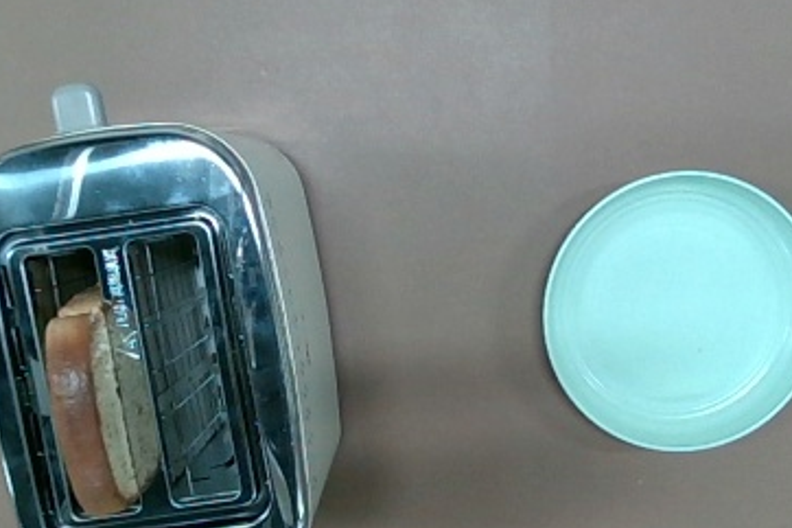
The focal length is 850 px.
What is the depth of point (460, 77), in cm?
59.1
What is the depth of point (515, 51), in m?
0.590
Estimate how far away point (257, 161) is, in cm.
48.0
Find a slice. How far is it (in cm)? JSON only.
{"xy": [97, 384], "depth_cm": 39.2}
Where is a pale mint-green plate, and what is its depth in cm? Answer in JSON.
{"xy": [685, 285], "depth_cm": 60.4}
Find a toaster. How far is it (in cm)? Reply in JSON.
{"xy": [180, 220], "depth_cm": 41.7}
